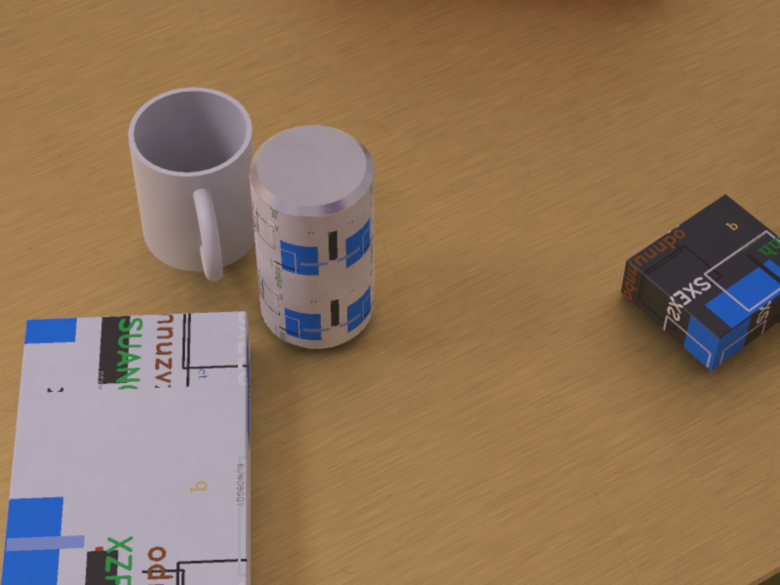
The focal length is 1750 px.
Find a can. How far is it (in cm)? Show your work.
Location: (314, 235)
Endpoints: (254, 237), (373, 237)
Span in pixels = 373 − 254 = 119 px
True span ≈ 6.4 cm
Depth = focal length × true span / span in pixels = 1750 × 6.4 / 119 = 94.1 cm
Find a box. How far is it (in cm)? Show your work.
Location: (710, 281)
Endpoints: (674, 228), (754, 338)
Span in pixels = √((754 − 674)² + (338 − 228)²) = 136 px
True span ≈ 7.9 cm
Depth = focal length × true span / span in pixels = 1750 × 7.9 / 136 = 101.7 cm
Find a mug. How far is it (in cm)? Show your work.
Location: (195, 199)
Endpoints: (190, 88), (192, 270)
Span in pixels = √((192 − 190)² + (270 − 88)²) = 182 px
True span ≈ 10.7 cm
Depth = focal length × true span / span in pixels = 1750 × 10.7 / 182 = 102.9 cm
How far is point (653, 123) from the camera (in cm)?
111.7
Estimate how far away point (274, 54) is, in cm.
115.5
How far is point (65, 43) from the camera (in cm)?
116.0
